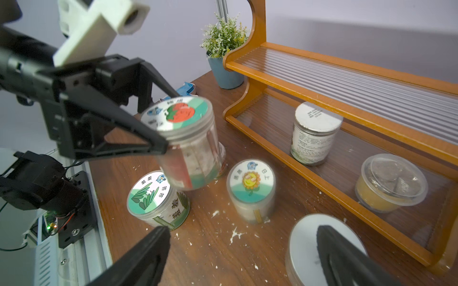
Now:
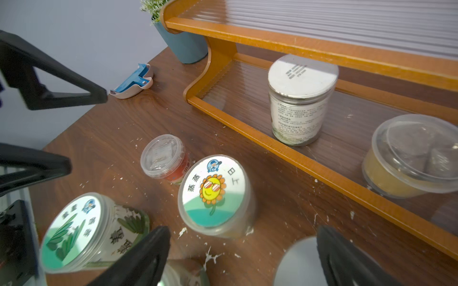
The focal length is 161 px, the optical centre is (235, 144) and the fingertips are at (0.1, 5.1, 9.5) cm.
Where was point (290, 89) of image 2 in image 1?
[309, 124]
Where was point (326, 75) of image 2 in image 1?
[334, 119]
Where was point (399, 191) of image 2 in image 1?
[378, 205]
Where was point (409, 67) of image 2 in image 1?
[380, 125]
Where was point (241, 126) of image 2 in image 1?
[266, 143]
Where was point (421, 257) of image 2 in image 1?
[391, 256]
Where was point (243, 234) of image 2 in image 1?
[262, 221]
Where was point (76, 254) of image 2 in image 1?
[154, 207]
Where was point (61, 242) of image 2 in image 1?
[142, 198]
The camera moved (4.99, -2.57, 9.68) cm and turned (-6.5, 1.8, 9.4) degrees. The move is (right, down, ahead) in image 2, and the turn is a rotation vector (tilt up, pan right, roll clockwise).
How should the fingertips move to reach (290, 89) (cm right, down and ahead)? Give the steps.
In image 1: (309, 124)
Lens distortion: small
With the camera's turn undone = (309, 124) rotated by (6.5, -1.8, -9.4) degrees = (299, 94)
Shift in x = 299 − 290 = 9 px, too small to triangulate
Depth by eye ≈ 19.8 cm
Right of the camera ≈ 6.7 cm
Down from the camera ≈ -6.3 cm
Offset = (right, down, depth) − fingertips = (6.7, -6.3, 19.8) − (0.1, 5.1, 9.5) = (6.6, -11.4, 10.3) cm
Between the fingers? no
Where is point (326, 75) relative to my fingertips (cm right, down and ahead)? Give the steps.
In image 1: (334, 119)
Lens distortion: small, but non-square pixels can throw off triangulation
Depth by eye ≈ 19.4 cm
Right of the camera ≈ 10.9 cm
Down from the camera ≈ -7.8 cm
Offset = (right, down, depth) − fingertips = (10.9, -7.8, 19.4) − (0.1, 5.1, 9.5) = (10.8, -12.9, 9.9) cm
Between the fingers? no
